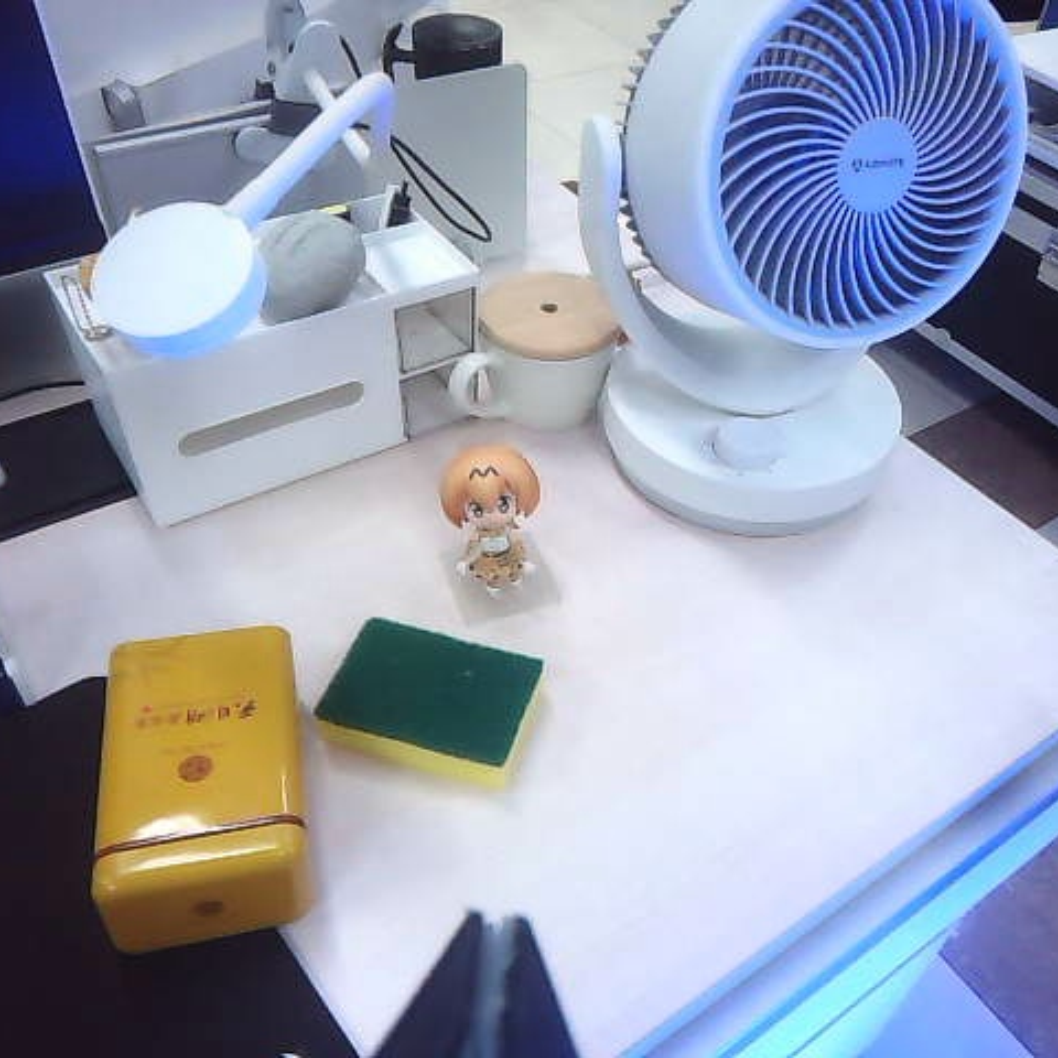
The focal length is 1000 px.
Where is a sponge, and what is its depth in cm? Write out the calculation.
Position in the image: (435, 704)
Endpoints: (337, 674), (526, 727)
Span in the image = √((526 - 337)² + (727 - 674)²) = 196 px
Real span ≈ 10.5 cm
Distance = focal length · real span / span in the image = 1000 · 10.5 / 196 = 53.6 cm
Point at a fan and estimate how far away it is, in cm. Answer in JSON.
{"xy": [812, 164], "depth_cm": 51.3}
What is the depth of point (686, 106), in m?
0.499
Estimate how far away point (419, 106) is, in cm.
77.3
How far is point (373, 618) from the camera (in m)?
0.560
